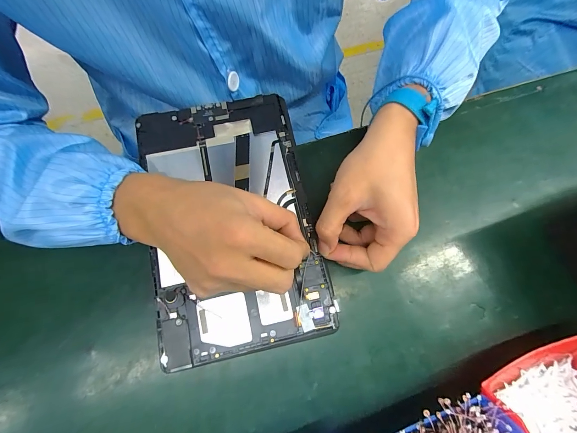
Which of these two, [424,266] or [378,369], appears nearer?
[378,369]

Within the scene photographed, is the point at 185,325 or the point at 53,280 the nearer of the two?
the point at 185,325

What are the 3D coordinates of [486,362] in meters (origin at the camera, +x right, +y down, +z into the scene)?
(0.184, 0.136, 0.260)

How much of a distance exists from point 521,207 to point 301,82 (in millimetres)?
287

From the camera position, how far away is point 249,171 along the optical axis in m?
0.277

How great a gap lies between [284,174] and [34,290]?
0.258 metres

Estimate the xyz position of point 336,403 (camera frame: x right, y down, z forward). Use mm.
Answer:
(42, 165, 247)

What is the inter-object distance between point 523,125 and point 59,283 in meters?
0.519

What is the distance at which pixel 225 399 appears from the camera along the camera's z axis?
9.57 inches

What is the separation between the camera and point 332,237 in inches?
9.25

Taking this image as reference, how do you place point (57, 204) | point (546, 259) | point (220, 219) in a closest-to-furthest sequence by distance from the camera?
point (220, 219)
point (57, 204)
point (546, 259)

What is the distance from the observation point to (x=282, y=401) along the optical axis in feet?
0.809

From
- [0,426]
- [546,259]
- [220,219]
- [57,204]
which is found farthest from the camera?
[546,259]

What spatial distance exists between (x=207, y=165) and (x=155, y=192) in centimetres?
7.6

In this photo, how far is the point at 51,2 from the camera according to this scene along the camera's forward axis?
21.9 cm

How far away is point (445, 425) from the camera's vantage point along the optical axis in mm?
206

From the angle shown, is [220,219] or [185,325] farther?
[185,325]

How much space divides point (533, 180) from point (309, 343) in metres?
0.301

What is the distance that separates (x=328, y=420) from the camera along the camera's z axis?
24.3cm

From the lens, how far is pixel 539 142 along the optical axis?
0.318m

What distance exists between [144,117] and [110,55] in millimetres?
60

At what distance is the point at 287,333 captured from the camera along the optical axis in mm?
239

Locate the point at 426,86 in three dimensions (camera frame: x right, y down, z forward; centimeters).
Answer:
(11.4, -10.8, 23.2)
